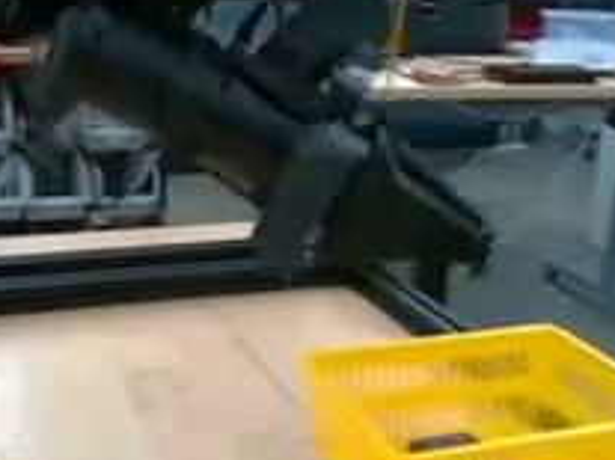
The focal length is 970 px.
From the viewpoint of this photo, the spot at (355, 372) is 48.2 cm away.
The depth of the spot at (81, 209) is 227.6 cm.
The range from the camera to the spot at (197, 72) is 41.8 cm.
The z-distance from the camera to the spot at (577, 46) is 289.3 cm.
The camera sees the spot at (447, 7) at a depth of 319.4 cm.
